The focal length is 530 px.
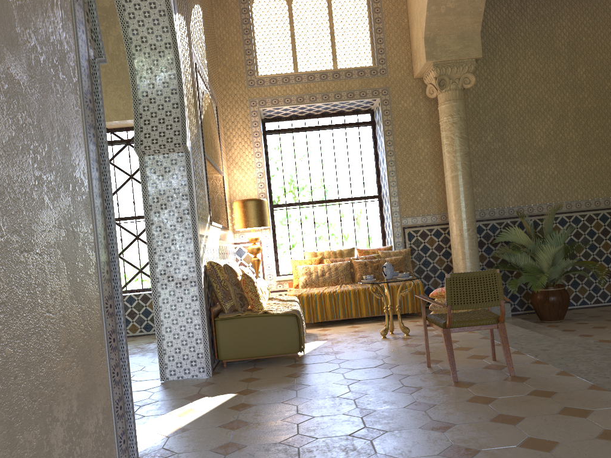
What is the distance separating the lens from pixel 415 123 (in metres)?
12.5

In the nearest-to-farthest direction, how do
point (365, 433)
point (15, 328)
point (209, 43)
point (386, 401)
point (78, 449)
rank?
point (15, 328) < point (78, 449) < point (365, 433) < point (386, 401) < point (209, 43)

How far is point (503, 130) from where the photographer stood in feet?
41.2

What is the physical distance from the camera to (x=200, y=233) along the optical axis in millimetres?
7636

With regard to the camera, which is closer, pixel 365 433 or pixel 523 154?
pixel 365 433

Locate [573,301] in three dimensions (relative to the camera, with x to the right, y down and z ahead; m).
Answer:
(6.30, 1.72, 12.42)

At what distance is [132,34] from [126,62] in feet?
18.5

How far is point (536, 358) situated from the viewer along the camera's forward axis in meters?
6.56

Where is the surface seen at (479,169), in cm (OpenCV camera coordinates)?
(406, -137, 1250)

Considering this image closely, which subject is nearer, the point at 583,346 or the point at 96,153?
the point at 96,153

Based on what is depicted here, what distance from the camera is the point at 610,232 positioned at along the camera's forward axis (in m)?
12.5

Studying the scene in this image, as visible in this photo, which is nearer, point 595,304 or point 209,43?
point 209,43

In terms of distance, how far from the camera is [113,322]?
144 inches

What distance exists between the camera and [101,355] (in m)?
3.39

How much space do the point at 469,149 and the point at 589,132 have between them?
3256mm

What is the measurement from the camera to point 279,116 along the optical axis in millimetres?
13309

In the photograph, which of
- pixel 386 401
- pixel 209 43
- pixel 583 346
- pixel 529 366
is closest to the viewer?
pixel 386 401

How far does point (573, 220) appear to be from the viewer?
41.0 ft

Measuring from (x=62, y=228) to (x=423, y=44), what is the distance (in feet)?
33.2

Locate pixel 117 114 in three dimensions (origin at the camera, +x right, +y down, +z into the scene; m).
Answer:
(-4.29, -2.61, 12.33)

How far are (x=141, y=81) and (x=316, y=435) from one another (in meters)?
5.24

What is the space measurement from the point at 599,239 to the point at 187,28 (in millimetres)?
10209

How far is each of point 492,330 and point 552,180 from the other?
724 centimetres
